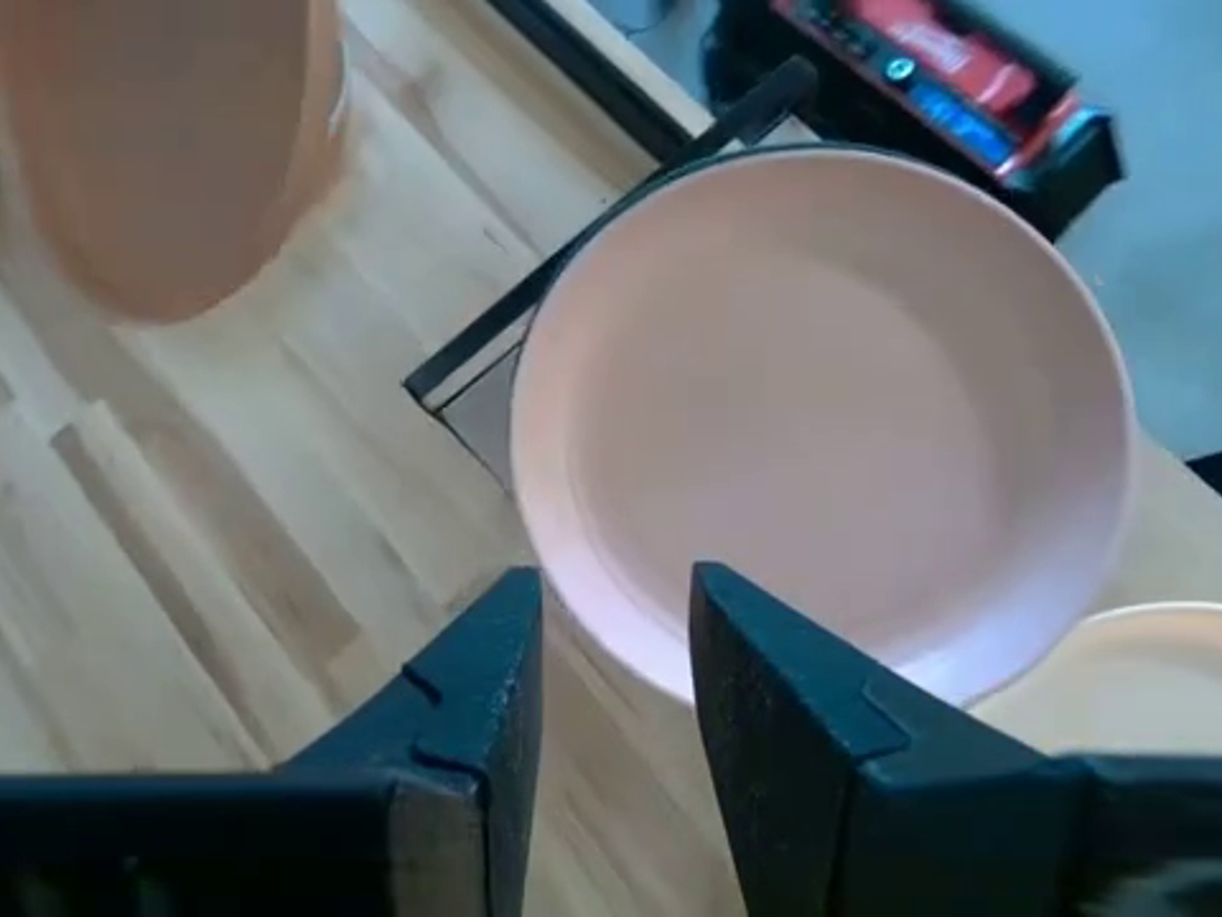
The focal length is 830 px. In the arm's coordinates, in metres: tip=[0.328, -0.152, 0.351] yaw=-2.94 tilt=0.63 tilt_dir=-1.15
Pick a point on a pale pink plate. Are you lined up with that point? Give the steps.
Pale pink plate: pixel (821, 393)
Where the gripper would land, going straight down: (652, 640)
Offset right in the picture ≈ 0.062 m
Offset up in the picture ≈ 0.086 m
Picture right, in the arm's axes = (cos(yaw), sin(yaw)) = (cos(-2.94), sin(-2.94)) = (-0.980, -0.200)
Picture up, in the arm's axes = (-sin(yaw), cos(yaw)) = (0.200, -0.980)
Move = offset right · picture right + offset up · picture up = 0.062 · (-0.980, -0.200) + 0.086 · (0.200, -0.980) = (-0.044, -0.097) m
Goal = tip + move = (0.328, -0.152) + (-0.044, -0.097) = (0.284, -0.249) m
Length of the move = √((-0.044)² + (-0.097)²) = 0.107 m
Lined up (within 0.02 m)? 0.107 ≥ 0.02, so no
